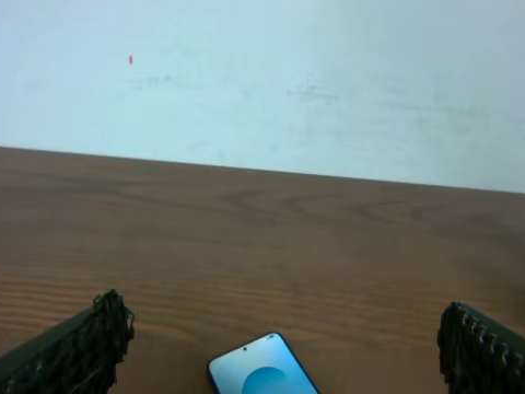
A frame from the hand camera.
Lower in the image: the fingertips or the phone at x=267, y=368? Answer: The phone at x=267, y=368 is lower in the image.
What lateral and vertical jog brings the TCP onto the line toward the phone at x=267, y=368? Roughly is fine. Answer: 1 centimeter left / 20 centimeters down.
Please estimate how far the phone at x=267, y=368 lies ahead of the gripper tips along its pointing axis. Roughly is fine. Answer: Approx. 14 centimeters.
